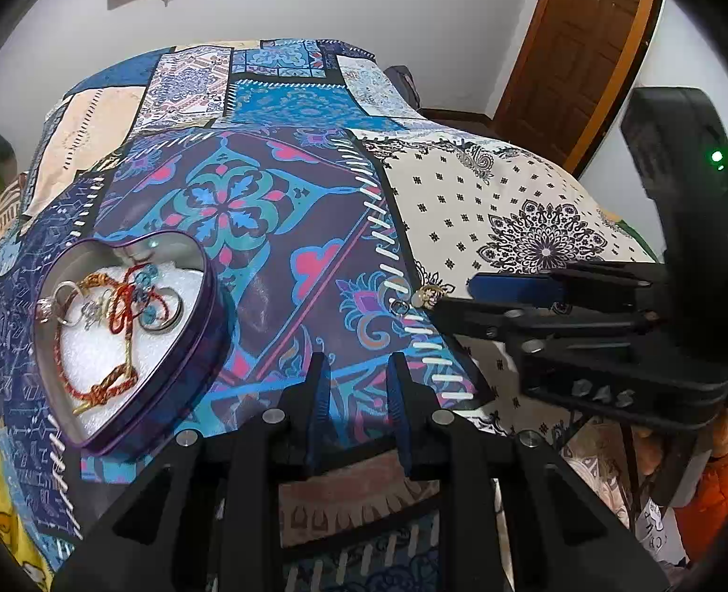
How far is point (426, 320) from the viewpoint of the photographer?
0.507ft

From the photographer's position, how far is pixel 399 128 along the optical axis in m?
0.378

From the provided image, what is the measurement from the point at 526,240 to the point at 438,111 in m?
1.896

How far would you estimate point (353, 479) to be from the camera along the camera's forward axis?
0.099 m

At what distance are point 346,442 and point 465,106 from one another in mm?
2204

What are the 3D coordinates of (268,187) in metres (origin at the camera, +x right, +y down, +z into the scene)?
(-0.057, -0.064, 0.156)

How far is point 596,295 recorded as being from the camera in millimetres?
115

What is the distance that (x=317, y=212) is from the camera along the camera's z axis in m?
0.159

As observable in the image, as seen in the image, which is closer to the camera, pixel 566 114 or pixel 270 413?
pixel 270 413

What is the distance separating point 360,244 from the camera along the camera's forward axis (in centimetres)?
16.3

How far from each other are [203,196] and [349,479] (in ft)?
0.544

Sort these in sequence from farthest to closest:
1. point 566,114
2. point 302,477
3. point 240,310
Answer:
point 566,114, point 240,310, point 302,477

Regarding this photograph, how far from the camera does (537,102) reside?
51.71 inches

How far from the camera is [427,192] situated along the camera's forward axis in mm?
196

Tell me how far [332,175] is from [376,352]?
11.2 cm

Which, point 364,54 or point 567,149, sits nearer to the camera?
point 364,54

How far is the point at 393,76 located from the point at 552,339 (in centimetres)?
156.2

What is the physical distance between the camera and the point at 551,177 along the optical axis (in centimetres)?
21.3

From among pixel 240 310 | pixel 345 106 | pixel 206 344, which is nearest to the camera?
pixel 206 344

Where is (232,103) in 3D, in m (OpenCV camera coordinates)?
(-0.216, -0.315, 0.363)

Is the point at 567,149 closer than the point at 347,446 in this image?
No

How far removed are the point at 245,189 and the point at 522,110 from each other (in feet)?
6.905

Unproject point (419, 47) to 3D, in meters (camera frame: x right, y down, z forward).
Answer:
(0.316, -1.366, 1.140)
